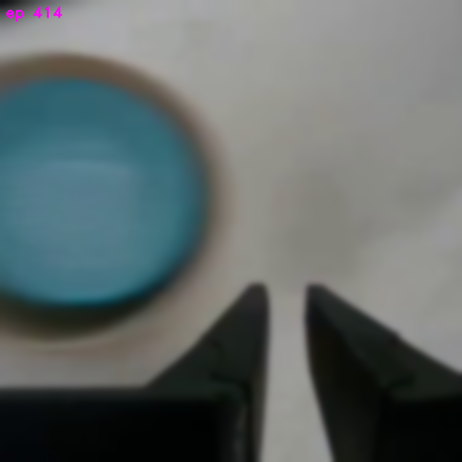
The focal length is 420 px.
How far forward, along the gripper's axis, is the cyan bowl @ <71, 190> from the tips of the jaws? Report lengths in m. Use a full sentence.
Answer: The forward offset of the cyan bowl @ <71, 190> from the gripper's fingertips along the gripper's axis is 0.139 meters.
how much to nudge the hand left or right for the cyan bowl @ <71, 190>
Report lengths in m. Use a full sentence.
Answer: The side-to-side move that centers the gripper on the cyan bowl @ <71, 190> is 0.118 meters to the left.
